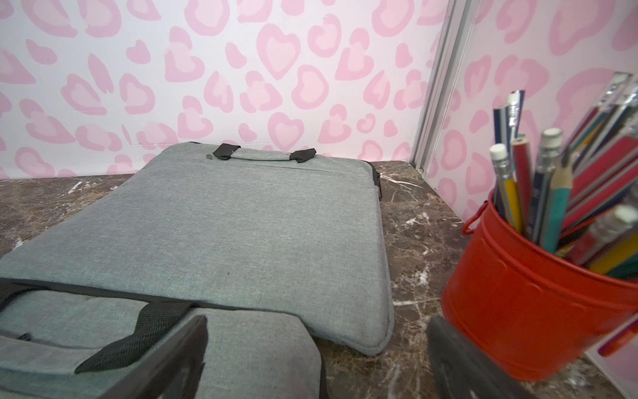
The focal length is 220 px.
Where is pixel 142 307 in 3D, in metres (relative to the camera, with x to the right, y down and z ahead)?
(-0.148, 0.085, 0.189)

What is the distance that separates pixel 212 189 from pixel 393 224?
0.264 meters

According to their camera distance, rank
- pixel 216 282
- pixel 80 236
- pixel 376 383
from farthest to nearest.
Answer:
pixel 80 236 → pixel 216 282 → pixel 376 383

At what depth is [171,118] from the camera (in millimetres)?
425

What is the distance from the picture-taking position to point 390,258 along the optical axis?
27.3cm

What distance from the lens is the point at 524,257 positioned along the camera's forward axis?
139 mm

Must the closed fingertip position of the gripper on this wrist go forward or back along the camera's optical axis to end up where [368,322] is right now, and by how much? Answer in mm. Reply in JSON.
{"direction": "forward", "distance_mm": 87}

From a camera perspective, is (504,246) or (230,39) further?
(230,39)

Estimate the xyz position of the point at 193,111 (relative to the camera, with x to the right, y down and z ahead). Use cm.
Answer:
(-23.3, -15.7, 42.3)

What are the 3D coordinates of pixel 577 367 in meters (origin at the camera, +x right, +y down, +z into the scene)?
(0.216, 0.129, 0.184)

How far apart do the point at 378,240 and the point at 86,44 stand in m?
0.528

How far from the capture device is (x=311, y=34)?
0.380 m

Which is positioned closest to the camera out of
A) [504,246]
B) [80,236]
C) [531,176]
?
[531,176]

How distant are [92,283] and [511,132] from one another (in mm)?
352

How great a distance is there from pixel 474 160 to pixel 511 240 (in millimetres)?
293

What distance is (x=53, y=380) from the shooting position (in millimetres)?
151

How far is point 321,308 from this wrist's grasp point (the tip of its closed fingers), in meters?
0.099

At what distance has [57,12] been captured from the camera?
33.4 centimetres

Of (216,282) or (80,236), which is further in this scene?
(80,236)

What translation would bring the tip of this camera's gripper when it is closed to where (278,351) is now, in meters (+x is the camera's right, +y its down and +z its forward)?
(-0.028, 0.051, 0.066)

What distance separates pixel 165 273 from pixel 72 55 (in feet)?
1.348

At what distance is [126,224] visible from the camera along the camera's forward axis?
26.0cm

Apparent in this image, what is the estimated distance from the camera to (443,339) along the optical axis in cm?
8.5

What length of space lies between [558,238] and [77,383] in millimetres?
311

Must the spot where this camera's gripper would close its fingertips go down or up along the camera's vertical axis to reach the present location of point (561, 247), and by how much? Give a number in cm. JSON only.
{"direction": "up", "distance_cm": 2.5}

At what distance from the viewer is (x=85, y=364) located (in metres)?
0.143

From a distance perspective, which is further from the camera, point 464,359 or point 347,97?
point 347,97
